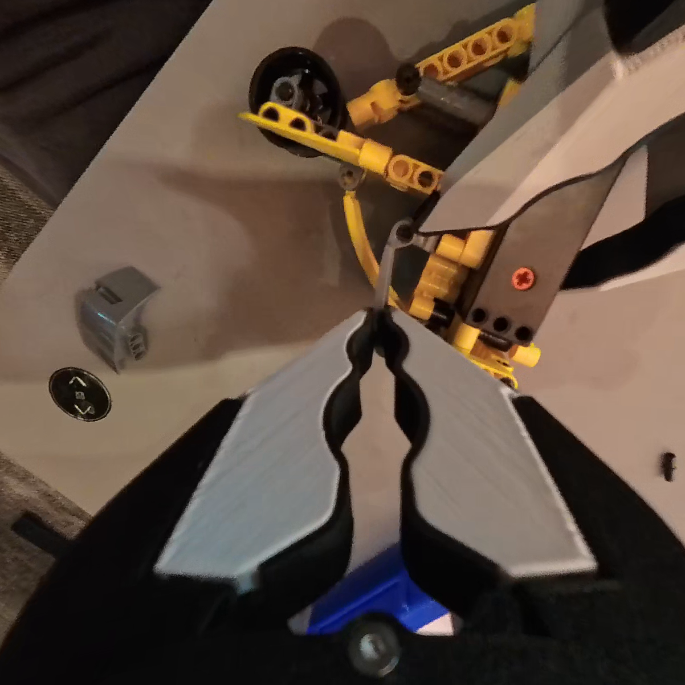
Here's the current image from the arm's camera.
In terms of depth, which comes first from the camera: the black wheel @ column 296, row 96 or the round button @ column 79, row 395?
the black wheel

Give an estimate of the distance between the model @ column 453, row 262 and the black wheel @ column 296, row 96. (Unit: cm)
about 7.2 centimeters

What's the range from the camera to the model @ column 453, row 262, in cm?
about 15.4 centimeters

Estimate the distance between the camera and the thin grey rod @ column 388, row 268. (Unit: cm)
about 14.4 centimeters

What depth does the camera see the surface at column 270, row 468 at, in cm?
about 8.1 centimeters

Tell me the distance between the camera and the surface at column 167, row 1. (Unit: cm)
about 28.2 centimeters

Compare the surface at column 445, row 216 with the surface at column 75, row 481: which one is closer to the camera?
the surface at column 445, row 216

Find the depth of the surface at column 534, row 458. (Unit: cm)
about 7.9 centimeters

